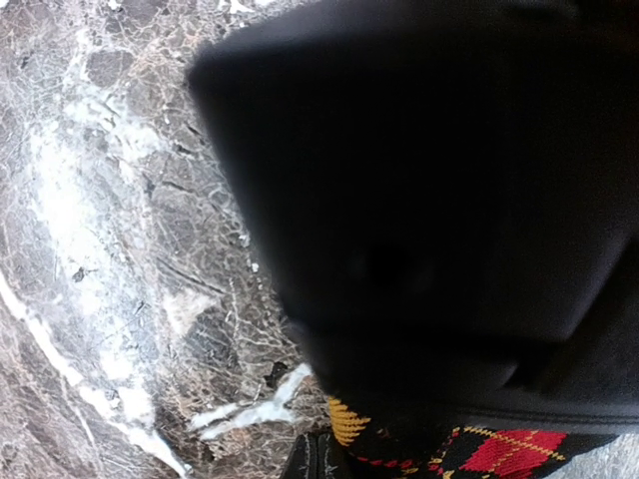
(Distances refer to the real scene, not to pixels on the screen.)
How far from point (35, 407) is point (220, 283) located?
7.7cm

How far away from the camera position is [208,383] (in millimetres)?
87

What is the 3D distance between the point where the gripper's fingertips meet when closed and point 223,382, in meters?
0.028

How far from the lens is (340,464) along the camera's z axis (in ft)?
0.210

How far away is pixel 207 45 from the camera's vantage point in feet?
0.250

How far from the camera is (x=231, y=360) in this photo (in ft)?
0.289

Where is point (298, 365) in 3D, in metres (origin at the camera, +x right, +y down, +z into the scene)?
(-0.003, 0.036, 0.093)

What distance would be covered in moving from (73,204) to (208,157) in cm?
3.8

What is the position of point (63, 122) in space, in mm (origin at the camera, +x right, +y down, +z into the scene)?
(-64, -31, 70)

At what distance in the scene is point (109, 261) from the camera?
77 mm

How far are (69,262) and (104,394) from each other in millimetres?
39

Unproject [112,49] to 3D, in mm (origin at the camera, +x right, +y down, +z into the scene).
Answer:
(-52, -50, 70)

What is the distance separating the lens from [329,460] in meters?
0.065

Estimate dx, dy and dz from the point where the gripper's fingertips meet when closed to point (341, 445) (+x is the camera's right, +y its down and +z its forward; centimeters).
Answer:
(0.7, -0.2, -2.1)

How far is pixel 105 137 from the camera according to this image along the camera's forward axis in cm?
7.3

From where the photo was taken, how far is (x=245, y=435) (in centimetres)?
9.2

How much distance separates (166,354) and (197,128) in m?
0.060

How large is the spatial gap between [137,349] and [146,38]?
0.083 m

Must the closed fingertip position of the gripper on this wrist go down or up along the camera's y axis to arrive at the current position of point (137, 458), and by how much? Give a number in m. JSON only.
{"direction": "down", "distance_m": 0.018}

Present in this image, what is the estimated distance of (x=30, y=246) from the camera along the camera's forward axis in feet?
0.233

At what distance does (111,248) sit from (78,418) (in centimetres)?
5.7
